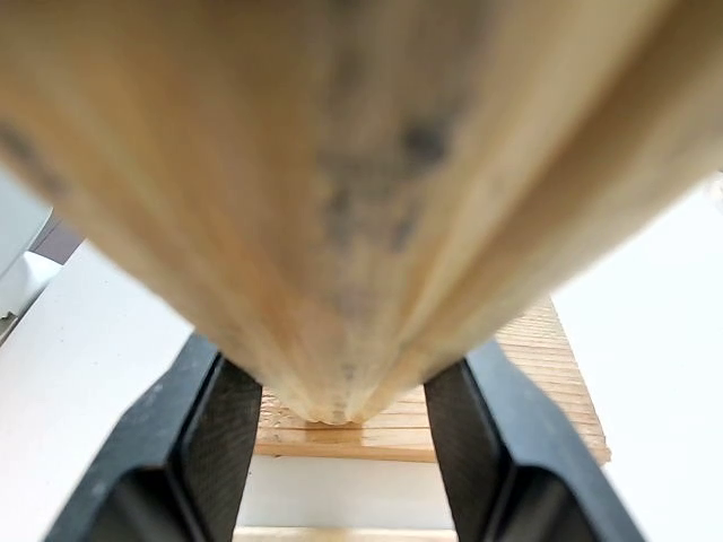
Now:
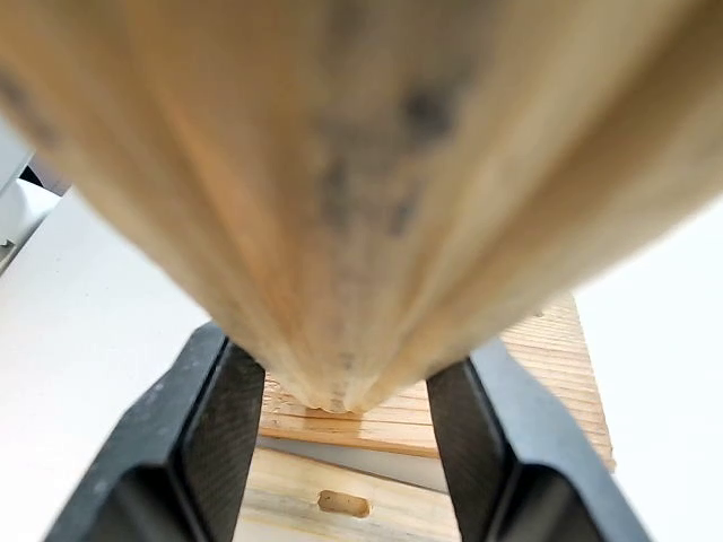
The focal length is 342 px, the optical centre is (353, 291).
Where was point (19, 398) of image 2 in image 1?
[21, 490]
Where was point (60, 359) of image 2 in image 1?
[67, 441]
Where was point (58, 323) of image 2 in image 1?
[63, 400]
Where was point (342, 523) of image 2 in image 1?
out of view
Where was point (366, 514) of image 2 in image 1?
out of view
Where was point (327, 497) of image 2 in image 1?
out of view
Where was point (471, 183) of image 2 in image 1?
moved
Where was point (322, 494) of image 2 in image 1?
out of view
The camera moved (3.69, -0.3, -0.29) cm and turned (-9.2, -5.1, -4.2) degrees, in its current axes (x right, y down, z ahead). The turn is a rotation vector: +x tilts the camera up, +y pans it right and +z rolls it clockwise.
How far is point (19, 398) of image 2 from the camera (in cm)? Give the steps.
Match in image 1: (21, 490)
Lens distortion: too large to triangulate
Depth: about 19.1 cm
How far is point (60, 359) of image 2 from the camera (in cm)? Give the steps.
Match in image 1: (67, 441)
Lens distortion: small
With the camera's turn undone = (67, 441) rotated by (9.2, 5.1, 4.2) degrees = (120, 355)
Parallax in x = 120 - 60 = 60 px
Pixels from centre = 120 - 353 = -233 px
Depth = (focal length * move right - pixels from centre * move ahead) / parallax = (342 * 3.69 - (-233) * (-0.29)) / 60 = (1261.98 - 67.57) / 60 = 1194.41 / 60 = 19.9 cm
